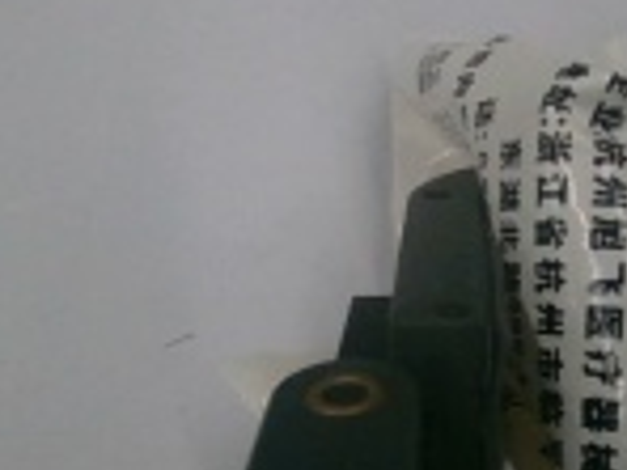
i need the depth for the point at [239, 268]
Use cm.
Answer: Roughly 12.0 cm.
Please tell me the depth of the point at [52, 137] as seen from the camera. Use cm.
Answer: 13.4 cm.
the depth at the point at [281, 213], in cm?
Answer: Depth: 12.2 cm.
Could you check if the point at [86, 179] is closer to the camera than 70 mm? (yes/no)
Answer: no
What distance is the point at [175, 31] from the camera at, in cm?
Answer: 13.8 cm, roughly.
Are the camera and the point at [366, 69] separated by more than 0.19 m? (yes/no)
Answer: no
